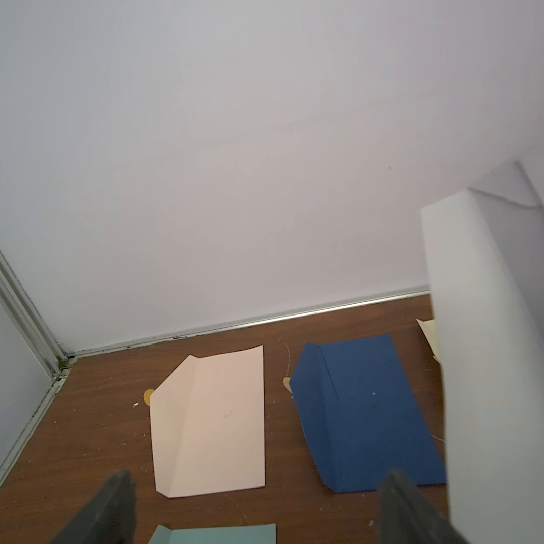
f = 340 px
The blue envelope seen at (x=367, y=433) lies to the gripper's right.
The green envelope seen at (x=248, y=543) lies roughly 30 centimeters from the fingertips.
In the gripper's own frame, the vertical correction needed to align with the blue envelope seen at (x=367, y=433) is 23 centimeters down.
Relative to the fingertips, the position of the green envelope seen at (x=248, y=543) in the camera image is lower.
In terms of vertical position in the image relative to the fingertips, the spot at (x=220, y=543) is further down.
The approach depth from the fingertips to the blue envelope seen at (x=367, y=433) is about 21 centimeters.
